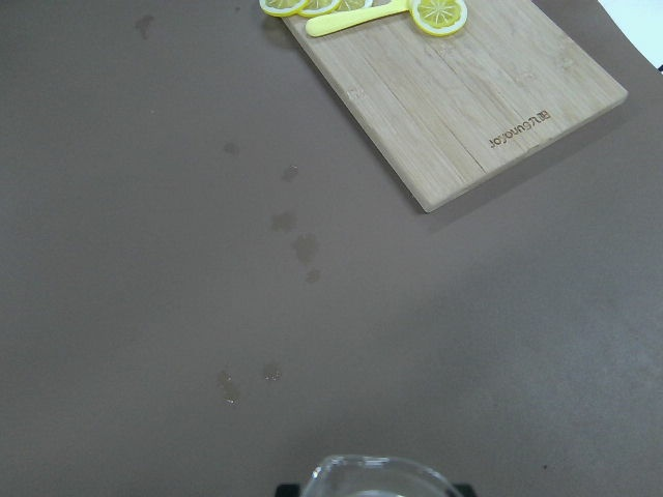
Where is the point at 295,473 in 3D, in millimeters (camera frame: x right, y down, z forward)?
(-28, 175, 368)

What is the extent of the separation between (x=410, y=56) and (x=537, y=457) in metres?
0.390

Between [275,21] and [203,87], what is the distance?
0.386 ft

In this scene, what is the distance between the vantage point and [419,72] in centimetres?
49.0

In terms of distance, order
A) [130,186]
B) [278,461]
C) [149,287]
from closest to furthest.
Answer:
1. [278,461]
2. [149,287]
3. [130,186]

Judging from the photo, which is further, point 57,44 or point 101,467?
point 57,44

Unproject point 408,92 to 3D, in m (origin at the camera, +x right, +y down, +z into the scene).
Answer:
(0.076, -0.155, 0.481)

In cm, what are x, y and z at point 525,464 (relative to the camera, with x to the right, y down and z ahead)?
(14.7, 16.6, 36.4)

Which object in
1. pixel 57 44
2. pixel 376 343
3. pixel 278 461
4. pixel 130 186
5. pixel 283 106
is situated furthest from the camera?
pixel 57 44

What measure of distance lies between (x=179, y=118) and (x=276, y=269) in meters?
0.202

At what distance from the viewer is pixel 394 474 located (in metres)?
0.181

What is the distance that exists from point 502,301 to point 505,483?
0.466ft

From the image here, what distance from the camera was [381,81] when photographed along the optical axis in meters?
0.488

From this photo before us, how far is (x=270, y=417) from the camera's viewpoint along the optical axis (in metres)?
0.384

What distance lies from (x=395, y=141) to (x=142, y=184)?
251 mm

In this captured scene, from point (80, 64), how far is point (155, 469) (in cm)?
43.6

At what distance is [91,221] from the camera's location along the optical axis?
45.8 centimetres

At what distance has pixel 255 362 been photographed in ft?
1.317

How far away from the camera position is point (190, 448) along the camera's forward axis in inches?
14.88

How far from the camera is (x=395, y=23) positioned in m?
0.516

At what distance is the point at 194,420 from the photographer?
386mm

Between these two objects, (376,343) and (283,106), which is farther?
(283,106)

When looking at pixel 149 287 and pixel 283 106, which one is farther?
pixel 283 106
